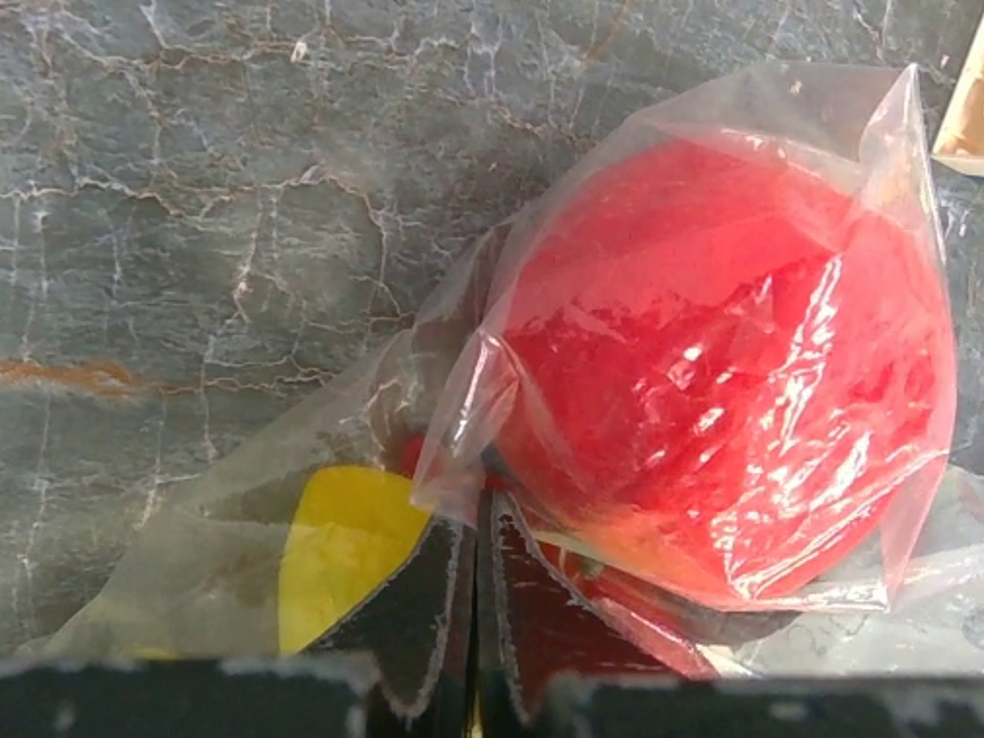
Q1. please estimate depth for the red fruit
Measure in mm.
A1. 122 mm.

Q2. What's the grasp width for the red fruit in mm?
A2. 76 mm.

